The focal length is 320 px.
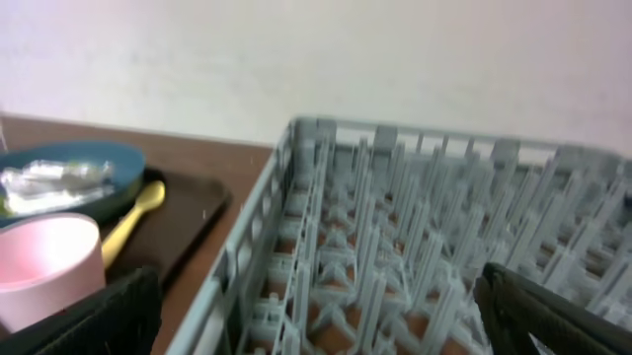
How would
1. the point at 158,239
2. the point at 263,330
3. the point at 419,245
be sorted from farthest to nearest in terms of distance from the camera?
the point at 158,239 > the point at 419,245 > the point at 263,330

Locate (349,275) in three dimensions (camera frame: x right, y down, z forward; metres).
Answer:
(0.037, 0.103, 0.329)

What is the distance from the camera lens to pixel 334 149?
52.0 centimetres

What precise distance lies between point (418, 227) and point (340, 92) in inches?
12.98

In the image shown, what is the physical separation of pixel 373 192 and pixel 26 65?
2.370 ft

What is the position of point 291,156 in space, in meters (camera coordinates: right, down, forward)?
(-0.030, -0.029, 0.468)

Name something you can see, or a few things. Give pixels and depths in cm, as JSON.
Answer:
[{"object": "grey rack", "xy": [396, 237], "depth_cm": 39.0}]

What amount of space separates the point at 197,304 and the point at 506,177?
1.564 feet

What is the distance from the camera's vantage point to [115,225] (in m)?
0.386

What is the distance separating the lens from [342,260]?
34.4 centimetres

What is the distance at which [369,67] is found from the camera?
55.6 centimetres

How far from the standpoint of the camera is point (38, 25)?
23.46 inches

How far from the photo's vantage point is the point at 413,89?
56.2 cm

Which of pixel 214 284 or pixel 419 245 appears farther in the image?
pixel 419 245

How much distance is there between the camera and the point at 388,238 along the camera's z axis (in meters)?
0.385

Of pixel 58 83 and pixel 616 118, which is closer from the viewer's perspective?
pixel 616 118

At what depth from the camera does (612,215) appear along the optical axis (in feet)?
1.444

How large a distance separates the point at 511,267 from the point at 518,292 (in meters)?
0.309
